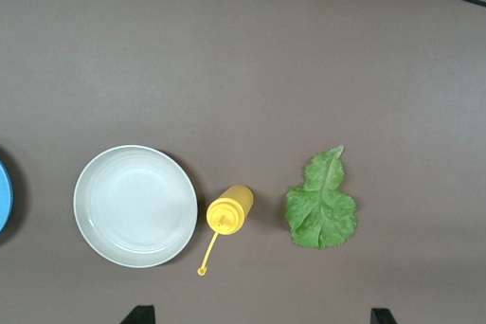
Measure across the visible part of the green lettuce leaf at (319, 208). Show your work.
Actual size ~ 13.9 cm
Opposite edges: (310, 163), (328, 246)
Size in the image = sqrt((328 - 310)**2 + (246 - 163)**2) = 85 px
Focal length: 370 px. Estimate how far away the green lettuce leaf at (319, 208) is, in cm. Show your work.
Distance from the camera = focal length * actual size / size in the image = 370 * 13.9 / 85 = 60.5 cm
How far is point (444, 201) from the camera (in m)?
0.60
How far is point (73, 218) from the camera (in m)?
0.61
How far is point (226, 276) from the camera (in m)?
0.62
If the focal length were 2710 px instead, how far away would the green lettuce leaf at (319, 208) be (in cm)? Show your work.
Distance from the camera = focal length * actual size / size in the image = 2710 * 13.9 / 85 = 443.2 cm
